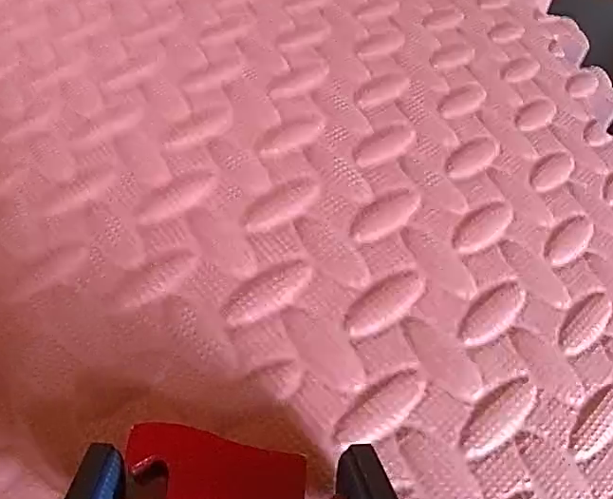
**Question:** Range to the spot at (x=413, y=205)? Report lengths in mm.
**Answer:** The camera is 181 millimetres from the spot at (x=413, y=205).

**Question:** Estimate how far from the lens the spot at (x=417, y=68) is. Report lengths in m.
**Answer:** Roughly 0.227 metres from the viewpoint.

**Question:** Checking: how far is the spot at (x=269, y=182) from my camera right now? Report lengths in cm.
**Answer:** The depth is 18.1 centimetres.

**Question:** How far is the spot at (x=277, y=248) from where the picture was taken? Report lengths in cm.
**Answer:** The spot at (x=277, y=248) sits about 16.5 centimetres away.

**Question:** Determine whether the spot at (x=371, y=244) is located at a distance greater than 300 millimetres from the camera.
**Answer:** Nope.

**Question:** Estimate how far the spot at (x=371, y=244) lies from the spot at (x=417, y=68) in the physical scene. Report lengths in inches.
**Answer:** My estimate is 3.8 inches.

